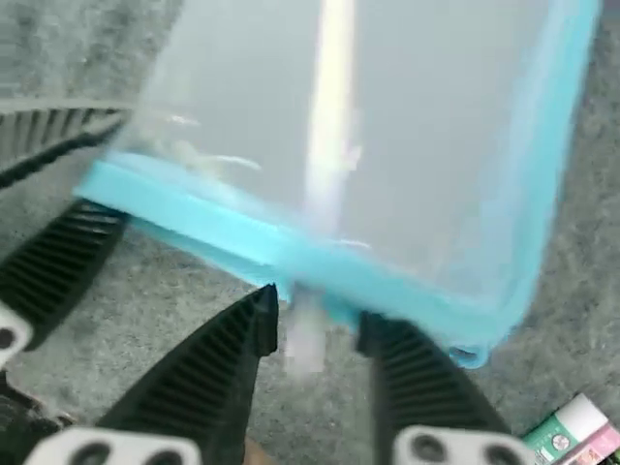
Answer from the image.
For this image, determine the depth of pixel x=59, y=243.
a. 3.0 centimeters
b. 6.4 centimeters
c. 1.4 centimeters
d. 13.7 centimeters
d
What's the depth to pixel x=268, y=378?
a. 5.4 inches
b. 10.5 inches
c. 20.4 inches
b
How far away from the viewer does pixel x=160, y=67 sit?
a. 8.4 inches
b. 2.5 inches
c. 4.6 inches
a
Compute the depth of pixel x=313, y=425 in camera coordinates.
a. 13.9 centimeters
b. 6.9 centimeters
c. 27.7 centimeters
c
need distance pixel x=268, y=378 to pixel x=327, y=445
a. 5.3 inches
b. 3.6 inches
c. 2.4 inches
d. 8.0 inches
c
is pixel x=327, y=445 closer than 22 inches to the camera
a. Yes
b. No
a
